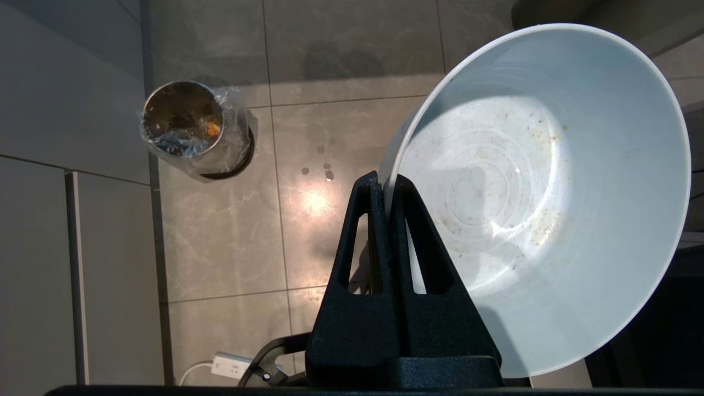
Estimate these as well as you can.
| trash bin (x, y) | column 187, row 126 |
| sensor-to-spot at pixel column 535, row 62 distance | 0.121 m |
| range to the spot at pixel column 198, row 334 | 1.109 m |
